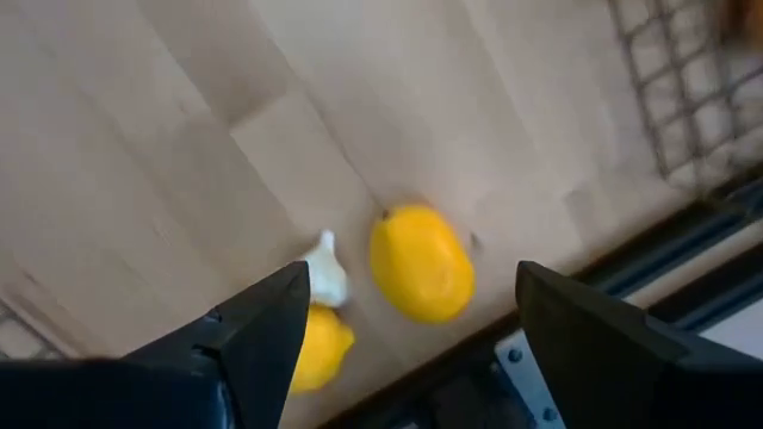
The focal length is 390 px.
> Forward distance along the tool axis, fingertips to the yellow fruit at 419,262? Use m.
0.074 m
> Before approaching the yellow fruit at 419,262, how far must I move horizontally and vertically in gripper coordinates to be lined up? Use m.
0.008 m right / 0.034 m down
